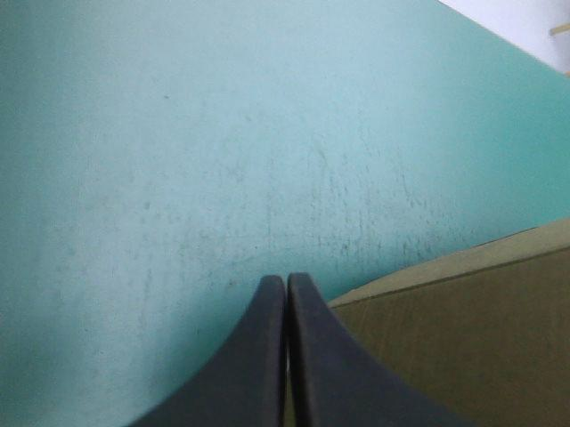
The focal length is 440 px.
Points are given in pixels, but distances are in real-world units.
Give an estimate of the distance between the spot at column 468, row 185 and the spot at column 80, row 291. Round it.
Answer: The actual distance between the spot at column 468, row 185 and the spot at column 80, row 291 is close to 40 cm.
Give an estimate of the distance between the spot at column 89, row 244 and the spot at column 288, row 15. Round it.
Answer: The actual distance between the spot at column 89, row 244 and the spot at column 288, row 15 is close to 27 cm.
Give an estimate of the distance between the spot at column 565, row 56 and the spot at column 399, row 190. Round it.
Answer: The actual distance between the spot at column 565, row 56 and the spot at column 399, row 190 is close to 302 cm.
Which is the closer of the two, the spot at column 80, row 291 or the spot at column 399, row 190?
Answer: From the camera's viewpoint, the closer of the spot at column 80, row 291 and the spot at column 399, row 190 is the spot at column 80, row 291.
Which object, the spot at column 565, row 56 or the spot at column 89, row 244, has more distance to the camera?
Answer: Looking at the spot at column 565, row 56 and the spot at column 89, row 244, the one further back is the spot at column 565, row 56.
